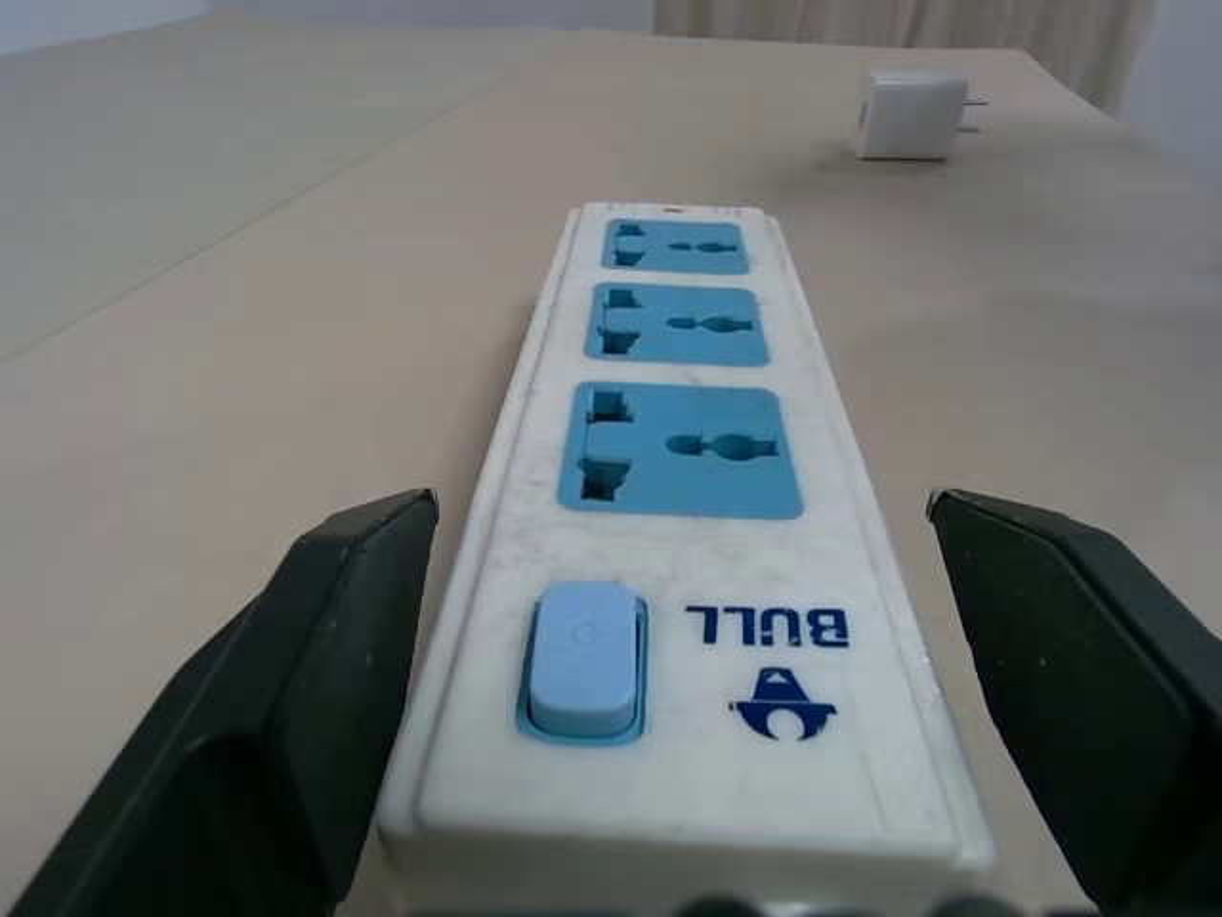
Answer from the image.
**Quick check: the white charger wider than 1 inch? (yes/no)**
yes

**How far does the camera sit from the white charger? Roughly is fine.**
around 13 inches

